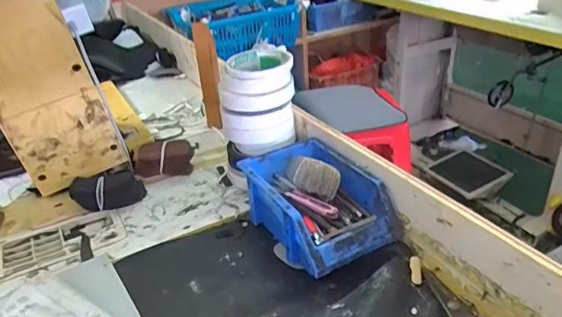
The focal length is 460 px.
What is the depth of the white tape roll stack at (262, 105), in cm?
63.5
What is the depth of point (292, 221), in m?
0.51
